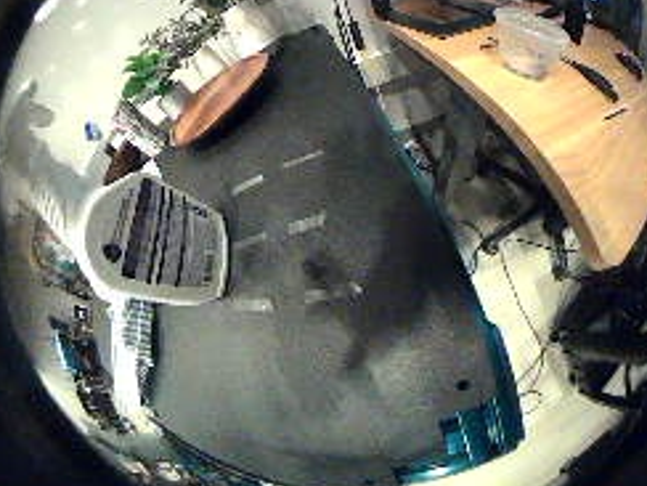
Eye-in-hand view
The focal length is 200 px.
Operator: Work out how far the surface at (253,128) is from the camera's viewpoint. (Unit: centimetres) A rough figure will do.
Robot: It's about 27cm away.
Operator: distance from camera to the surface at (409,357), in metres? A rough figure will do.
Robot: Approximately 0.13m.
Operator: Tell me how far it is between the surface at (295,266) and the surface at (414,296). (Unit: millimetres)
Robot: About 101mm apart.
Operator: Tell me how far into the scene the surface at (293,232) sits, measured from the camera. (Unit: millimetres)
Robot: Around 189mm.
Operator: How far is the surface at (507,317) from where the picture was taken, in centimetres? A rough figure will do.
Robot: Around 62cm.
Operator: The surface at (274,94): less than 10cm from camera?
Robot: Nope.
